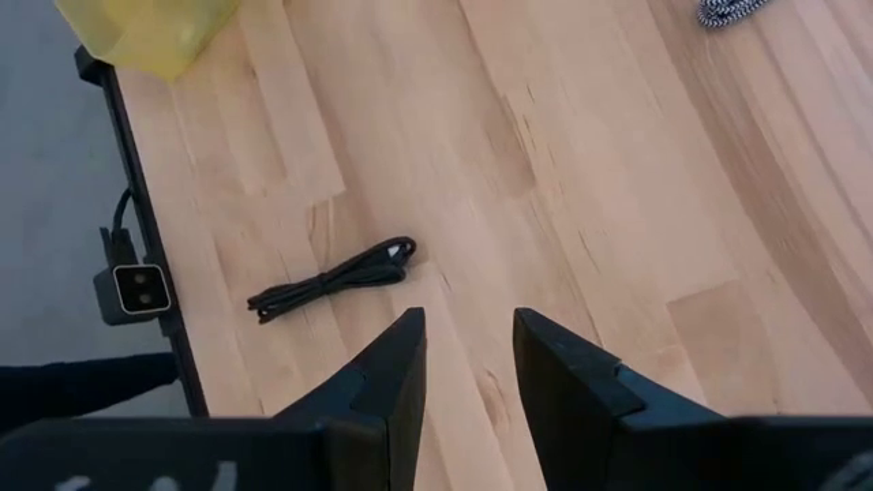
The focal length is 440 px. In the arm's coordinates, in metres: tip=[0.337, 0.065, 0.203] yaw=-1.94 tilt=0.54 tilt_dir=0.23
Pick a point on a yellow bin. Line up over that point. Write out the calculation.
Yellow bin: pixel (146, 34)
Going straight down, the gripper lands at: (543, 297)
Error right in the image ≈ -0.312 m
Error up in the image ≈ 0.214 m
Image right, in the arm's axes = (cos(yaw), sin(yaw)) = (cos(-1.94), sin(-1.94)) = (-0.361, -0.933)
Image up, in the arm's axes = (-sin(yaw), cos(yaw)) = (0.933, -0.361)
Move = error right · image right + error up · image up = -0.312 · (-0.361, -0.933) + 0.214 · (0.933, -0.361) = (0.312, 0.214) m
Target = tip + move = (0.337, 0.065) + (0.312, 0.214) = (0.649, 0.279) m
Length of the move = √(0.312² + 0.214²) = 0.378 m
Lined up before moving (within 0.02 m)? 0.378 ≥ 0.02, so no
